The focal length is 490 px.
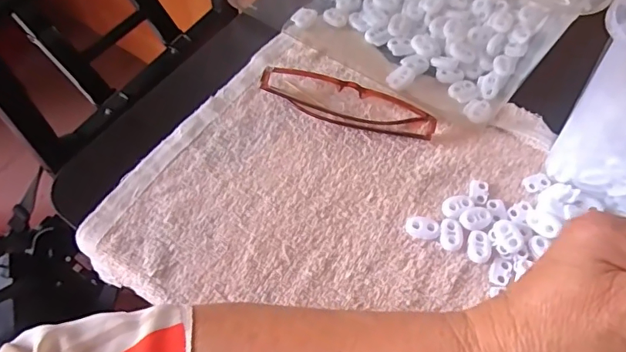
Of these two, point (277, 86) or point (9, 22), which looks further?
point (9, 22)

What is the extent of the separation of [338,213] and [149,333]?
0.477 feet

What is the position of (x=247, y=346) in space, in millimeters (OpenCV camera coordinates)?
(-32, 83, 237)

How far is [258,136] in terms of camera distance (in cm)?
37.0

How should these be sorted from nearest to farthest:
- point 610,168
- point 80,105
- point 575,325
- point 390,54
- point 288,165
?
point 575,325 < point 610,168 < point 288,165 < point 390,54 < point 80,105

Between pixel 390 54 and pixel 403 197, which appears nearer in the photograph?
pixel 403 197

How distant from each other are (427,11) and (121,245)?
30.5 centimetres

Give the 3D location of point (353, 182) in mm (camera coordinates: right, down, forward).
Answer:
(29, 4, 350)

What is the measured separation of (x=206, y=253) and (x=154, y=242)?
36 mm

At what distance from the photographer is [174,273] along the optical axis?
0.31m

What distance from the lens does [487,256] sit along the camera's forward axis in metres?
0.32

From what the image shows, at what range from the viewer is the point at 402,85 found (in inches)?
15.04

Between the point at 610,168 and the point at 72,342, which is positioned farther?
the point at 610,168

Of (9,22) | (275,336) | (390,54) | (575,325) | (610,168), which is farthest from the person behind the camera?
(9,22)

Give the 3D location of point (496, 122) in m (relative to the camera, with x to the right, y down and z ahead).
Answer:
(0.140, -0.041, 0.372)

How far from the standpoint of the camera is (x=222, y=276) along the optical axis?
0.32 m

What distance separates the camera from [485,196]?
344mm

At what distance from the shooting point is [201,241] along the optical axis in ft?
1.07

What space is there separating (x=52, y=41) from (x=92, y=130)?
123 millimetres

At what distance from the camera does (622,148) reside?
0.966 feet

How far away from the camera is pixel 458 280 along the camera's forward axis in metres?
0.31

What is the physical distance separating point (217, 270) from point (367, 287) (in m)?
0.10
